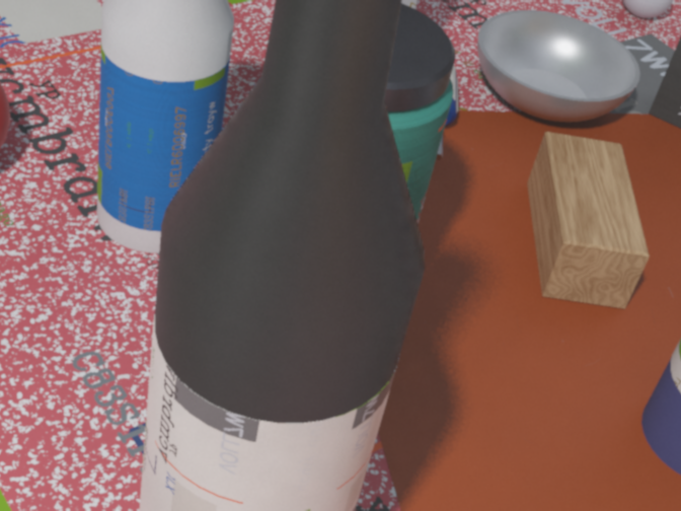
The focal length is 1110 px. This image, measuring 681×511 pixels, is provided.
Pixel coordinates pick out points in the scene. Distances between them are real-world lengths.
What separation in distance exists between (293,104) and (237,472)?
11.9cm

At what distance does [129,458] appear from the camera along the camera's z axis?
0.479 m

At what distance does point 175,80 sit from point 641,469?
282mm

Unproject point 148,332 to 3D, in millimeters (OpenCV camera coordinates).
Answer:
(-92, 37, 535)

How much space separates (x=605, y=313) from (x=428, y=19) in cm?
19.9

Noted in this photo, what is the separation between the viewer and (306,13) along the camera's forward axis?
25.6cm

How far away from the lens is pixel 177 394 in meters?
0.324

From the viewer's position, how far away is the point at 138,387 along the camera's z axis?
508 millimetres

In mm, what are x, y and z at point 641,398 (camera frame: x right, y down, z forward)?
(151, 72, 555)

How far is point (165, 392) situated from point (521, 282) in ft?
1.036

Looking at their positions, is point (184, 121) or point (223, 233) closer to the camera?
point (223, 233)

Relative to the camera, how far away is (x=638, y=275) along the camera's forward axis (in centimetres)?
58.6

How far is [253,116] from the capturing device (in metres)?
0.280

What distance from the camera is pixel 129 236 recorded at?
57.1 centimetres

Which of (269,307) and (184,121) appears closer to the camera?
(269,307)

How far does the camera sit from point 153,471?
1.181 feet
